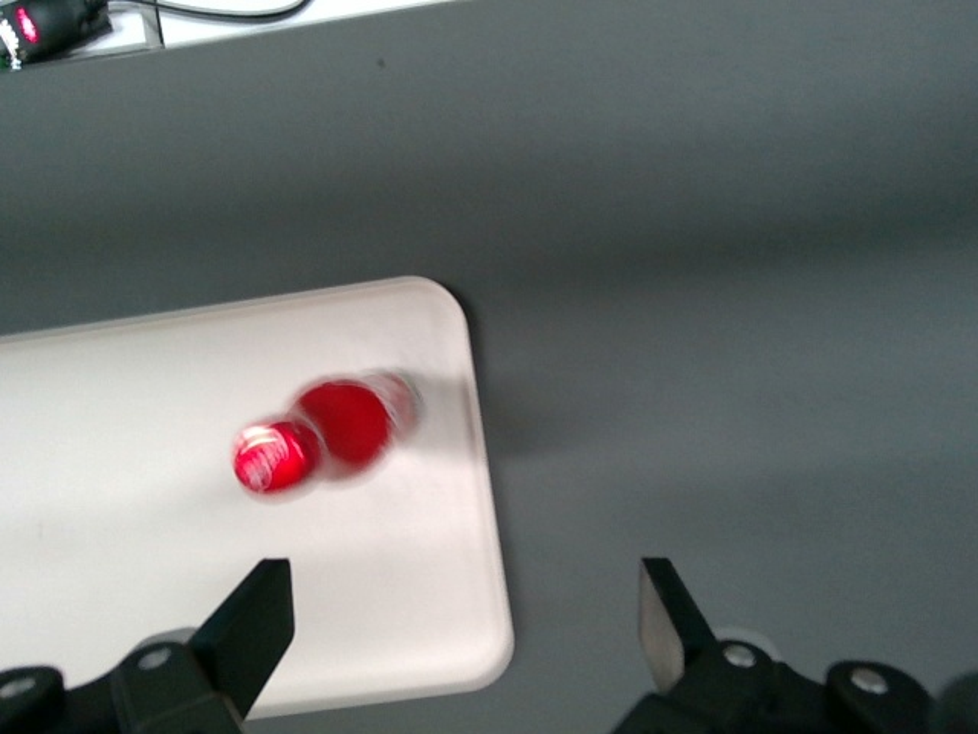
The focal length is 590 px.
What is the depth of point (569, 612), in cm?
38.9
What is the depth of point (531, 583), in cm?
38.9
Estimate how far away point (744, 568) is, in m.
0.388
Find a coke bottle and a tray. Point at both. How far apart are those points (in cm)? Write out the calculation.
Coke bottle: at (329, 431), depth ≈ 26.0 cm
Tray: at (168, 505), depth ≈ 38.8 cm
Offset across the image ≈ 15.7 cm
Depth offset = 38.8 - 26.0 = 12.8 cm
Straight-line distance = √(offset across the image² + depth offset²) = √(15.7² + 12.8²) = 20.3 cm
